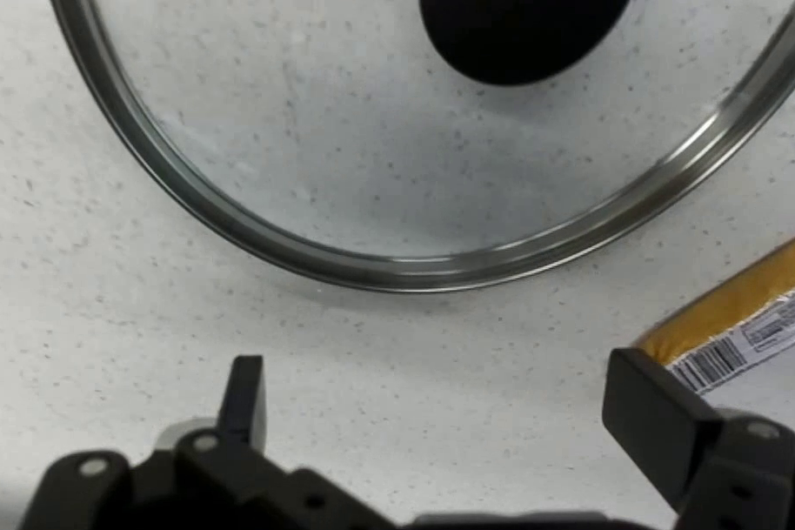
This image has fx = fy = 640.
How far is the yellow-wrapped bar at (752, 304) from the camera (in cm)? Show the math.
True size: about 4.1 cm
Edge pixels: (733, 275), (782, 351)
Size in the image = sqrt((782 - 733)^2 + (351 - 275)^2) = 90 px
Distance = focal length * true size / size in the image = 640 * 4.1 / 90 = 29.2 cm
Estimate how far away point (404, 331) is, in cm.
32.3
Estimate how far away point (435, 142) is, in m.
0.263
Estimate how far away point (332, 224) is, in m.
0.284
